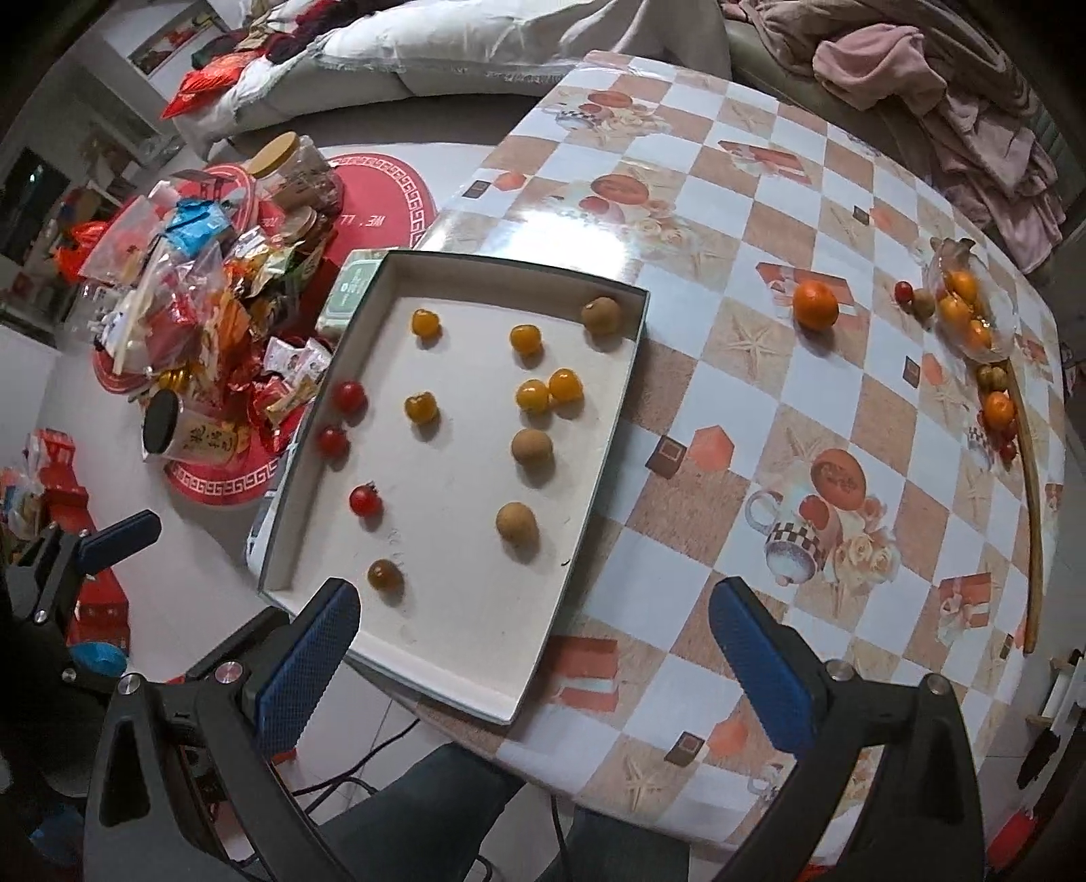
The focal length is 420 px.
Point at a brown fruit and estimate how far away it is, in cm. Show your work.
Pixel: (529, 448)
Endpoints: (511, 447), (552, 447)
Span in pixels = 552 − 511 = 41 px
Actual span ≈ 2.5 cm
Depth = focal length × actual span / span in pixels = 420 × 2.5 / 41 = 25.6 cm
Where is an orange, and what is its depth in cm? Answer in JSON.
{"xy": [816, 311], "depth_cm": 23.7}
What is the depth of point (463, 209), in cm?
33.0
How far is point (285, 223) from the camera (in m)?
0.549
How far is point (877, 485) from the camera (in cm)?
23.2
